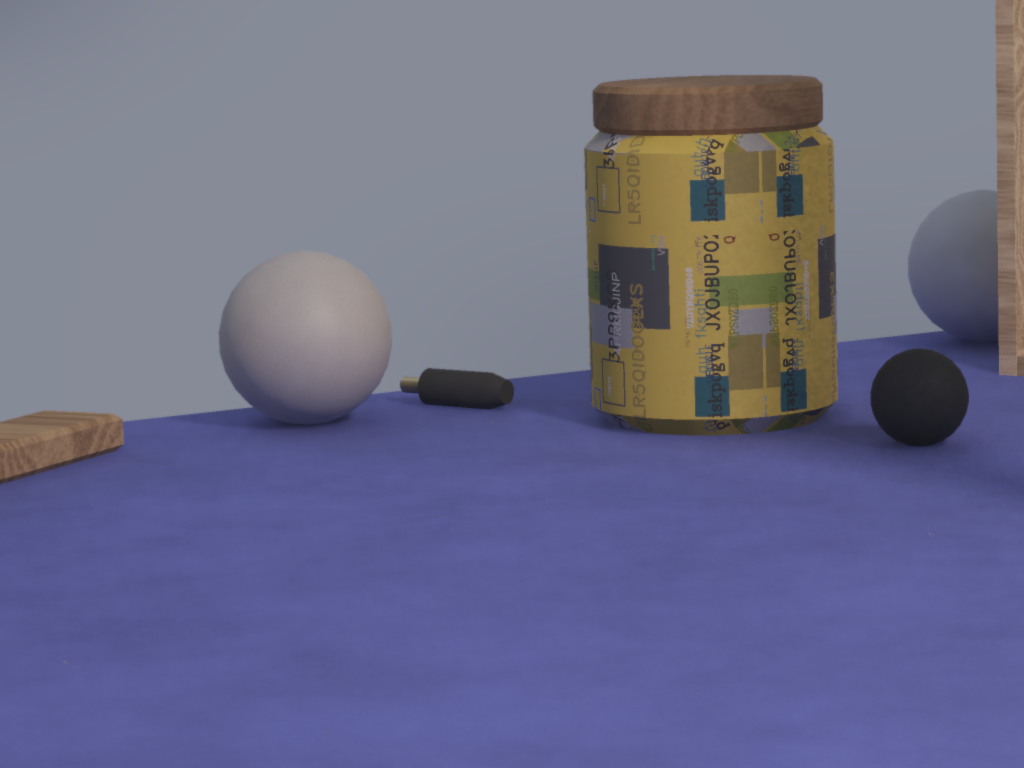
If I'm looking through this camera, how far away is the plug @ (460, 388)?
A: 540 mm
B: 1056 mm
=> B
If I'm looking through this camera, how far away is the ball @ (959, 266)?
A: 2526 mm
B: 1153 mm
=> B
If I'm looking through this camera, how far away is pixel (638, 140)?
A: 239 mm
B: 613 mm
C: 983 mm
D: 382 mm
=> C
If I'm looking through this camera, how far away is pixel (453, 387)?
A: 1057 mm
B: 1778 mm
=> A
If I'm looking through this camera, how far away is pixel (838, 354)?
A: 120 mm
B: 255 mm
C: 545 mm
D: 1161 mm
=> D
If I'm looking through this camera, how far away is pixel (467, 454)?
A: 502 mm
B: 1870 mm
C: 969 mm
=> C
Out of pixel (617, 331) and pixel (619, 574), which is closer in?
A: pixel (619, 574)
B: pixel (617, 331)
=> A
